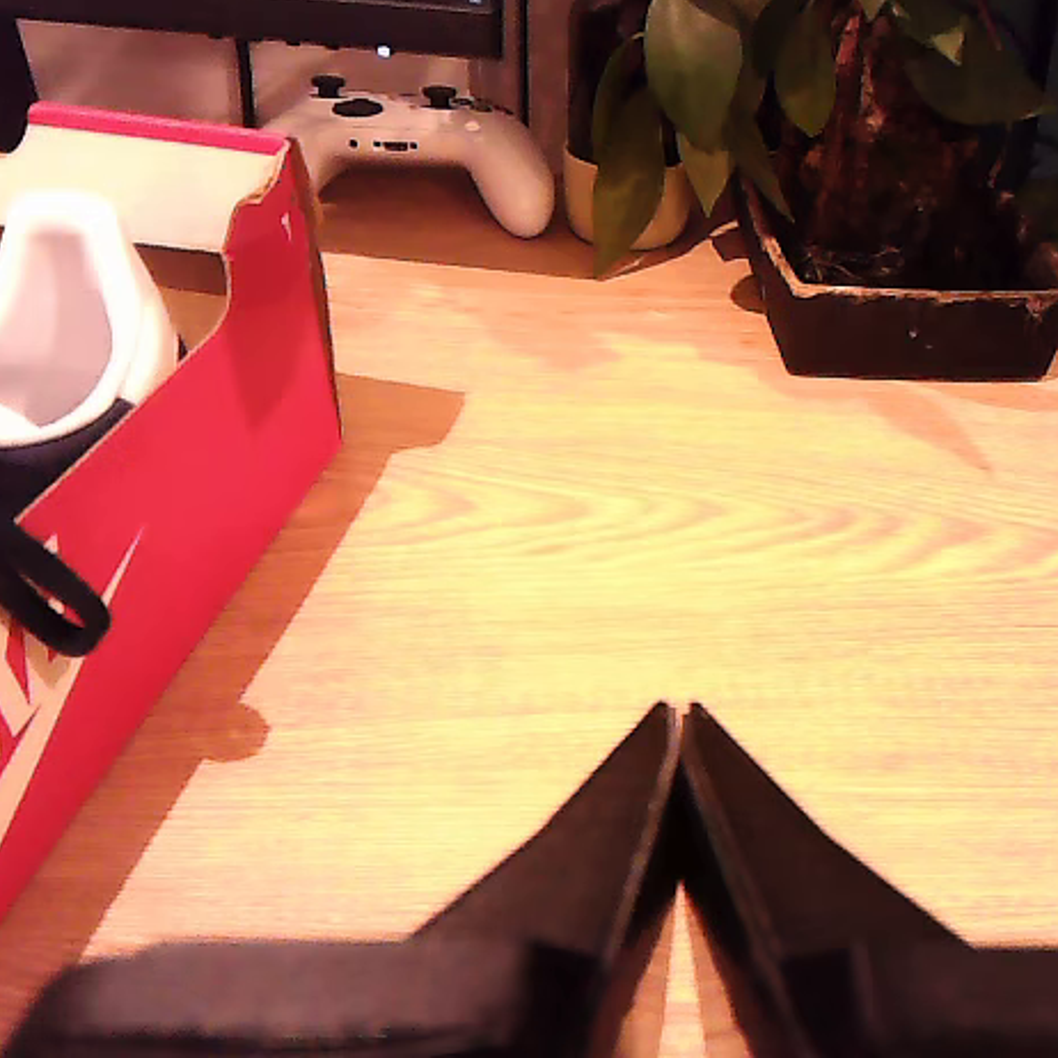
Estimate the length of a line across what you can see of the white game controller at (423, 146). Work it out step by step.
Actual size ≈ 14.1 cm
Edges: (284, 112), (553, 179)
Size in pixels = sqrt((553 - 284)^2 + (179 - 112)^2) = 277 px
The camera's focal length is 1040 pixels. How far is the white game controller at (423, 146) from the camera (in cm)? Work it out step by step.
Distance from the camera = focal length * actual size / size in pixels = 1040 * 14.1 / 277 = 52.9 cm
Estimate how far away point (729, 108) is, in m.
0.418
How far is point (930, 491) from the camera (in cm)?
38.5
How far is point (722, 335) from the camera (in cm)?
47.1
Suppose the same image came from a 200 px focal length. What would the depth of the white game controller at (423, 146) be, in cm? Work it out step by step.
Distance from the camera = focal length * actual size / size in pixels = 200 * 14.1 / 277 = 10.2 cm
